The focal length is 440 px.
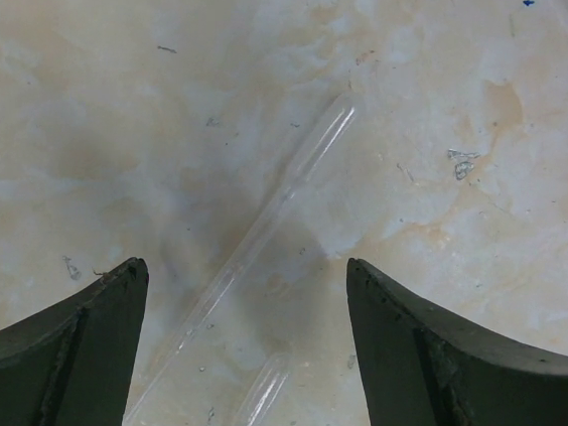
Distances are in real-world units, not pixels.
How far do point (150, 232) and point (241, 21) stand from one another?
0.280ft

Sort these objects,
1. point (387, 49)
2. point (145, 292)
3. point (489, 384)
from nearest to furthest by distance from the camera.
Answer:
1. point (489, 384)
2. point (145, 292)
3. point (387, 49)

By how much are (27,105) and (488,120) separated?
0.173m

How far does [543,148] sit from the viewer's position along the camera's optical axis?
0.564 ft

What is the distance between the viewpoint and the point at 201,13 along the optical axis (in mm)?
156

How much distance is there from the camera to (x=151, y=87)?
15.8 centimetres

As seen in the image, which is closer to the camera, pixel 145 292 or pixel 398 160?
pixel 145 292

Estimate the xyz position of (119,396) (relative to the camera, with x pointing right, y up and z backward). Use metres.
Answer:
(-0.044, -0.049, -0.113)

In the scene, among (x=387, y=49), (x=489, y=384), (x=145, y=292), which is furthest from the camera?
(x=387, y=49)

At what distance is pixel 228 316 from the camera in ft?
0.557

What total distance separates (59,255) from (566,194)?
0.196m

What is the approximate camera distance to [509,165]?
0.172 meters

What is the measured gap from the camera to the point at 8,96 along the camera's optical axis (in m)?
0.153

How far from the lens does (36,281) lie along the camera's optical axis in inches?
6.38

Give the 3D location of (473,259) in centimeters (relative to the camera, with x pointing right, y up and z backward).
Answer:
(7.3, -1.8, -17.5)

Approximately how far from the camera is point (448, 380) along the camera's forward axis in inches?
3.06

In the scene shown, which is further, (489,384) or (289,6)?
(289,6)

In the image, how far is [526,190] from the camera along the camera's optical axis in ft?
0.568

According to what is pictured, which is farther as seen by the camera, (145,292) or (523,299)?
(523,299)

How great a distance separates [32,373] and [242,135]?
0.114 metres

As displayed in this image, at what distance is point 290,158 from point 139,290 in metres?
0.073

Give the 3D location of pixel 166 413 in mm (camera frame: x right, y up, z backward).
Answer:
(-48, -82, -172)

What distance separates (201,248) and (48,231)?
60 millimetres
